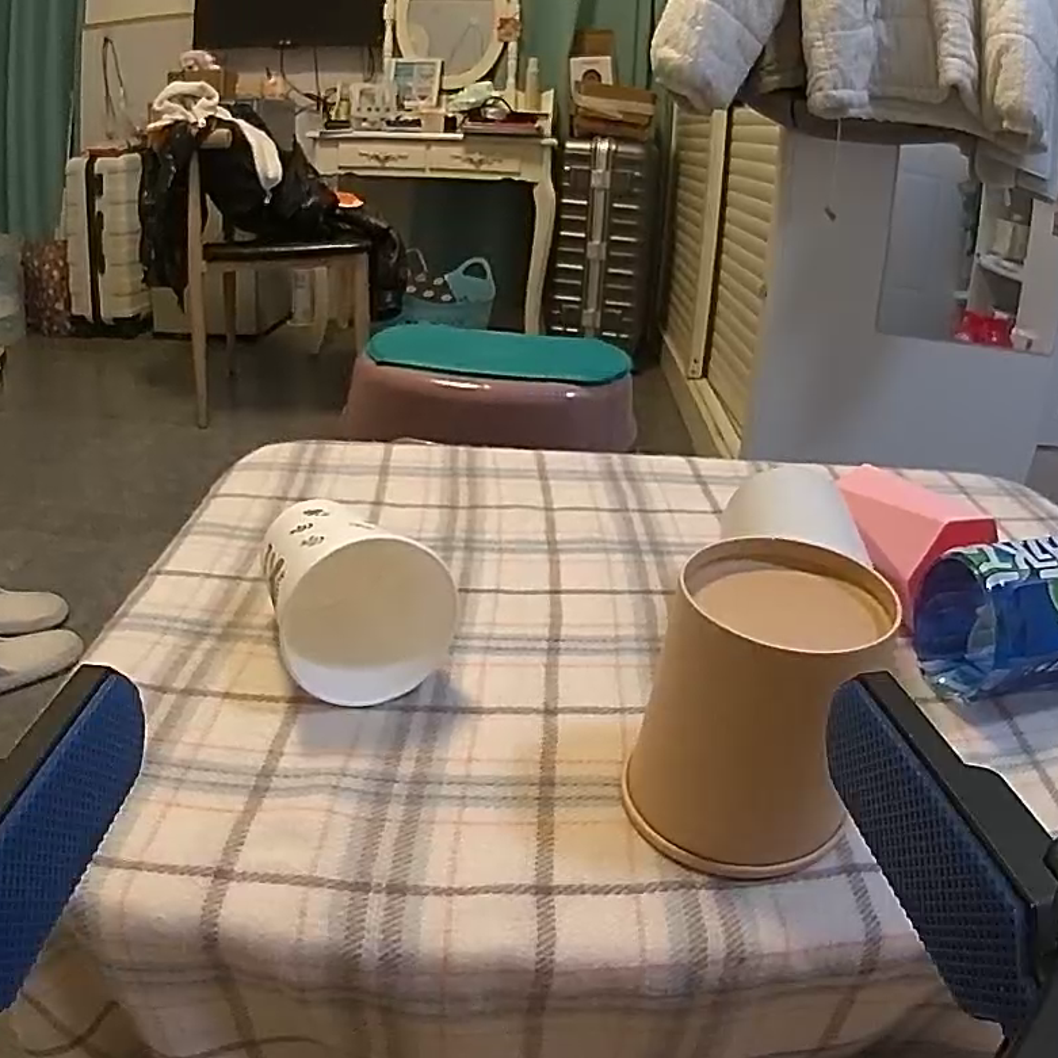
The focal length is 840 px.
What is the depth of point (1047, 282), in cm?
132.8
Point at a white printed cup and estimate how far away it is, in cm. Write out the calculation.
Position in the image: (362, 603)
Edges: (273, 616), (454, 581)
Size in the image = sqrt((454 - 273)**2 + (616 - 581)**2) = 184 px
Actual size ~ 7.2 cm
Depth = focal length * actual size / size in the image = 840 * 7.2 / 184 = 32.9 cm
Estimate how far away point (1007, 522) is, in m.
0.488
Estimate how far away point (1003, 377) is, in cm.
133.4
